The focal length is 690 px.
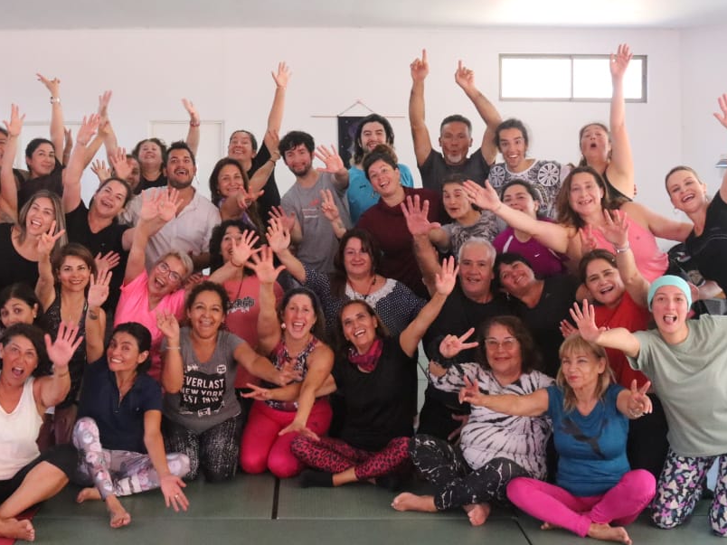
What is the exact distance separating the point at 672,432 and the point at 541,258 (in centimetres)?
125

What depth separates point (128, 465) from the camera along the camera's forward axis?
3883 mm

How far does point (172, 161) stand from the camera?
4831 mm

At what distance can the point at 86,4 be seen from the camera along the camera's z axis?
824cm

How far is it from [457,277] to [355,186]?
4.66ft

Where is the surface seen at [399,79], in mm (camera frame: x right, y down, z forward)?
(512, -2838, 9956)

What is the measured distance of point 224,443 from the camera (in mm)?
4144

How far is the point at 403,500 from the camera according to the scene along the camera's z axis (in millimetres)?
3771

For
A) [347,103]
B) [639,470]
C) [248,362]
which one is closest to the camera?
[639,470]

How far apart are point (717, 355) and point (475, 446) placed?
1.30 meters

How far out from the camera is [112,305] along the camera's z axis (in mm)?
4668

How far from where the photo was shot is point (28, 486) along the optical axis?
3.42m

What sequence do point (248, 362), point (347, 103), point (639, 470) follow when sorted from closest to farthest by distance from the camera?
point (639, 470) < point (248, 362) < point (347, 103)

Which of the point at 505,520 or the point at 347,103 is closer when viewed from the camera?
the point at 505,520

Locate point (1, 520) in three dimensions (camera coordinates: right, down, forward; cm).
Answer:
(-178, 121, 331)

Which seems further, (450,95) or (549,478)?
(450,95)

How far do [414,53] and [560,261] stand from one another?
20.8 ft

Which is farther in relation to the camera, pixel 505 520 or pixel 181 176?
pixel 181 176

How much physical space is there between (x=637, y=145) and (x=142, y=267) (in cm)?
849

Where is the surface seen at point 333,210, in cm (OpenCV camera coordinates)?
(-22, -45, 489)

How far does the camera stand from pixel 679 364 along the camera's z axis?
358 centimetres

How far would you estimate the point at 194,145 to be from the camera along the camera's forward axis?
6140mm

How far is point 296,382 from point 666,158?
27.5 ft
